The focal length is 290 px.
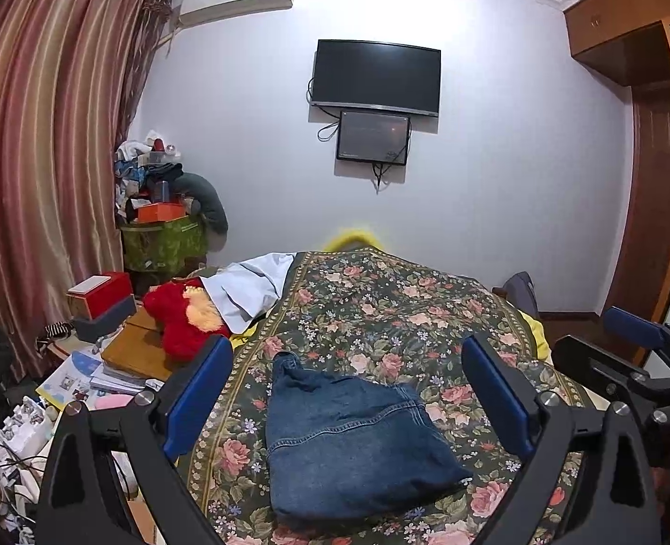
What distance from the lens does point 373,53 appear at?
132.0 cm

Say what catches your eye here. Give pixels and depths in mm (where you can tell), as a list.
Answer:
- white pillow (247,287): 846 mm
- TV (376,76): 1371 mm
- blue denim garment (346,439): 339 mm
- floral bedspread (394,316): 730 mm
- red plush toy (181,320): 631 mm
- wardrobe (649,188)

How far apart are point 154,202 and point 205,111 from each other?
712mm

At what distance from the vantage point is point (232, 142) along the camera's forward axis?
1.645 metres

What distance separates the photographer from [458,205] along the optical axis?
1.643 m

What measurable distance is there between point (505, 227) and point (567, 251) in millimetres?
612

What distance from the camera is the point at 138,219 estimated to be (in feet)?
4.407

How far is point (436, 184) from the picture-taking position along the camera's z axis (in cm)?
161.8

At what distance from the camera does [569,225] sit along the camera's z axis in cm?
156.6

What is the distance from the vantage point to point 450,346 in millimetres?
591

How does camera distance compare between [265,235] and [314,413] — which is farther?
[265,235]

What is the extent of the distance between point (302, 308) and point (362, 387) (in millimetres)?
397

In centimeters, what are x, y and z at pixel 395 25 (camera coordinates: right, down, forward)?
(35.9, -151.3, 128.0)

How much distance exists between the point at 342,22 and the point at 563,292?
248.5 centimetres

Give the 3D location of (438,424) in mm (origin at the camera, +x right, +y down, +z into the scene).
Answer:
(170, 257, 419)

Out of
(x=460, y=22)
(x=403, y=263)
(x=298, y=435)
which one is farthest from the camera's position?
(x=460, y=22)

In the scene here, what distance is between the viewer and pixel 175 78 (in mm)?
1506
